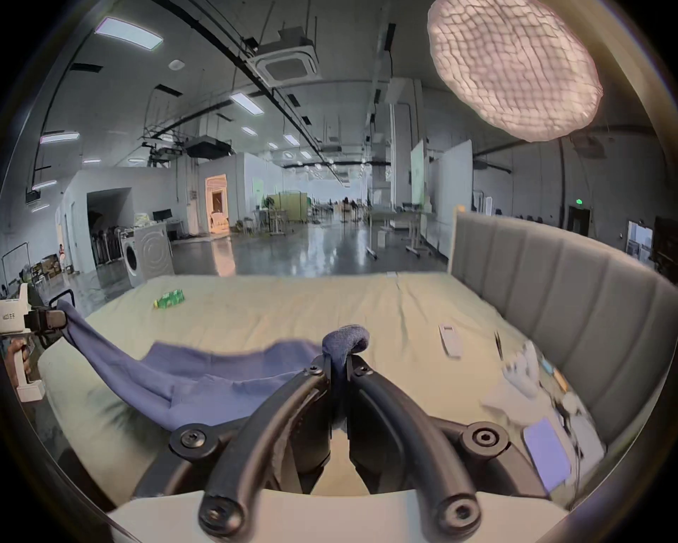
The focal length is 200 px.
The picture puts the surface at (x=409, y=119) at a depth of 4.66 meters.
The picture puts the surface at (x=401, y=152) at a depth of 5.04 meters.
The picture puts the surface at (x=286, y=268) at a depth of 2.80 meters.
The picture puts the surface at (x=188, y=246) at a depth of 4.77 meters.
The picture puts the surface at (x=226, y=181) at a depth of 6.04 meters.
The picture puts the surface at (x=398, y=285) at a depth of 0.89 meters.
The surface at (x=224, y=185) is at a depth of 6.21 meters.
The real-world distance between the surface at (x=188, y=246) and the surface at (x=224, y=185) is approximately 2.83 meters.
